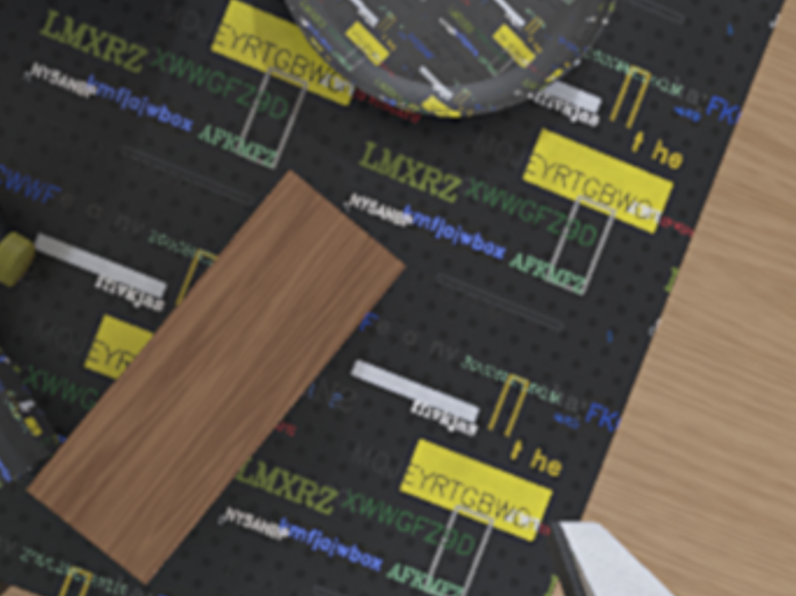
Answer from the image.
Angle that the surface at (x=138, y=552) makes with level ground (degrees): 0
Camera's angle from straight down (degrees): 9
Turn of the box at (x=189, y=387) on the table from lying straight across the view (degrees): 51
